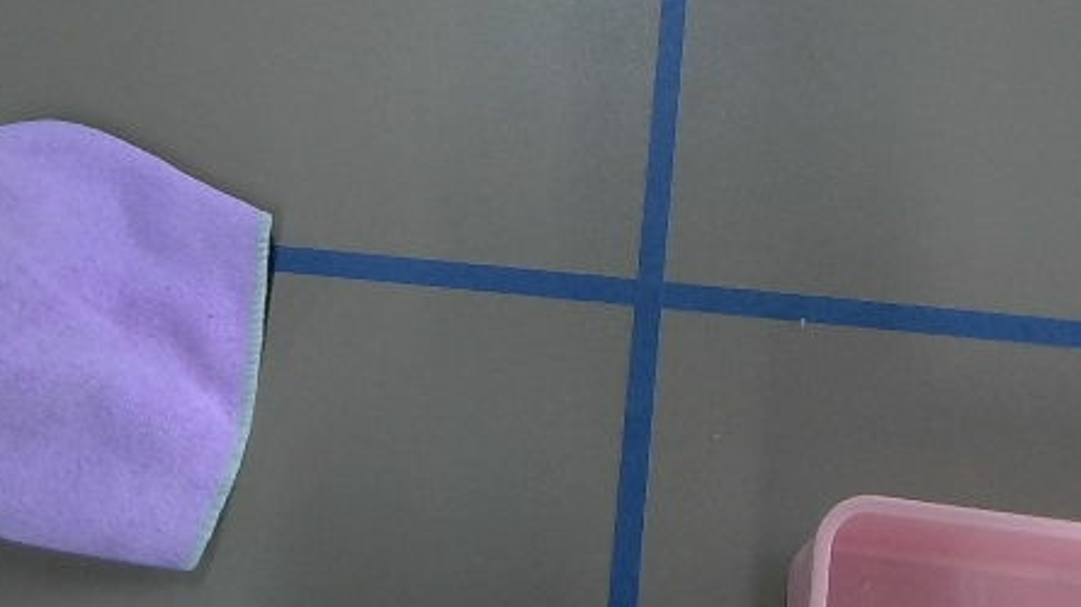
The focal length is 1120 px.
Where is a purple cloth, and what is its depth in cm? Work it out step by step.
Pixel: (61, 319)
Edge pixels: (7, 538), (116, 140)
Apparent size = √((116 - 7)² + (538 - 140)²) = 413 px
True size ≈ 14.5 cm
Distance from the camera = focal length · true size / apparent size = 1120 · 14.5 / 413 = 39.3 cm
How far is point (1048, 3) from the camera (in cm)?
45.5
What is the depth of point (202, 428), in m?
0.398
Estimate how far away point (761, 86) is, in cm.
44.6
